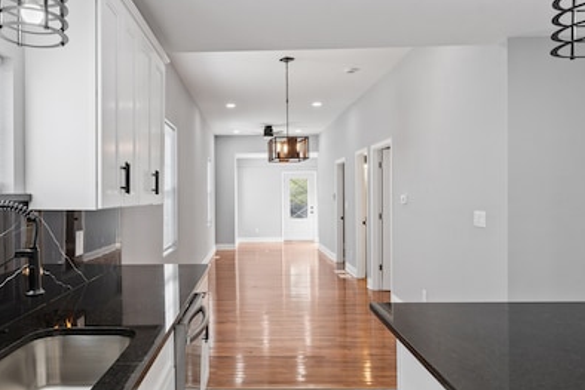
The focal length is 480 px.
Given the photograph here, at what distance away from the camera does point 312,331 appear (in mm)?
4887

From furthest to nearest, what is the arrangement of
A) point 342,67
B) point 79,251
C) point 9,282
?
1. point 342,67
2. point 79,251
3. point 9,282

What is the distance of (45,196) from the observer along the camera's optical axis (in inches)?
77.7

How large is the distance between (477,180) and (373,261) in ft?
10.5

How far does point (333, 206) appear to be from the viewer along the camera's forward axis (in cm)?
1026

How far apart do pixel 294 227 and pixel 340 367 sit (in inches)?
378

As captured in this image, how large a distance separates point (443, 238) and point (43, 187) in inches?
144

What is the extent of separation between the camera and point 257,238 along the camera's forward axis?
13351 mm

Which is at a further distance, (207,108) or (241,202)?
(241,202)

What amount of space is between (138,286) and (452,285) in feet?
9.82

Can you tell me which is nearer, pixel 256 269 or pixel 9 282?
pixel 9 282

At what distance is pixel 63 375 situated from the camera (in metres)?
1.67

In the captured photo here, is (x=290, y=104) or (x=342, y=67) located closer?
(x=342, y=67)

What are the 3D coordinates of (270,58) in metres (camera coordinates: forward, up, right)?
(5.27, 1.50, -0.25)

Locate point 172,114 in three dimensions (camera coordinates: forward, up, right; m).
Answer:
(5.26, 0.90, -1.35)

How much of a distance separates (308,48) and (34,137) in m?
2.33

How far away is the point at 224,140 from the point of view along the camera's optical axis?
11.7 metres

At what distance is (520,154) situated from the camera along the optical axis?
3.71 meters

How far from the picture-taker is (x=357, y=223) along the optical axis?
8.03 m

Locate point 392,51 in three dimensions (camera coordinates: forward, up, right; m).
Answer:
(5.25, 1.53, 1.04)

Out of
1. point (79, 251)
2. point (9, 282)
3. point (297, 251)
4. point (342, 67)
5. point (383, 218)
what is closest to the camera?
point (9, 282)

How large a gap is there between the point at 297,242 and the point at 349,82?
742cm

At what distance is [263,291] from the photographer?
22.2 ft
